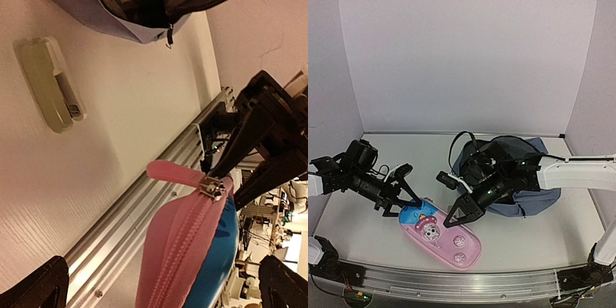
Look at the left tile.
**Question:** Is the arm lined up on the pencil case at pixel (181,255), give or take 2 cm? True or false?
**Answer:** True

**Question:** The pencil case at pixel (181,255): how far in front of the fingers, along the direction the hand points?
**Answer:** ~1.2 cm

